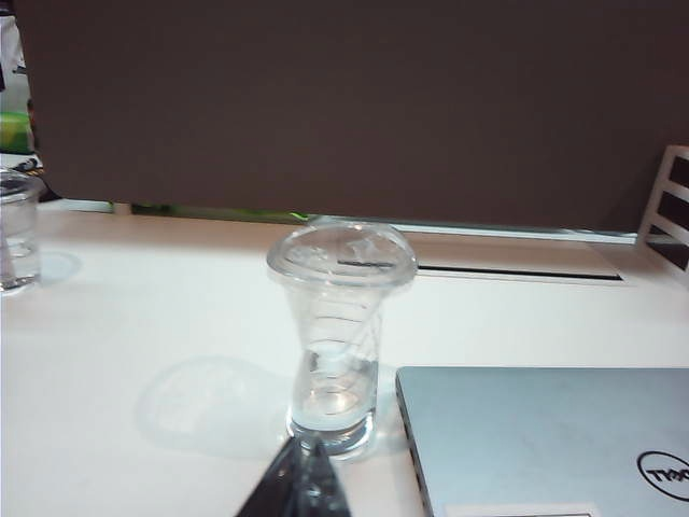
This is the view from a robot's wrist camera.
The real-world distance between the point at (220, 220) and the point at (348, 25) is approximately 32.7 cm.
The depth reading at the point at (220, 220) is 73.5 cm.
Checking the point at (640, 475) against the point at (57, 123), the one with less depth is the point at (640, 475).
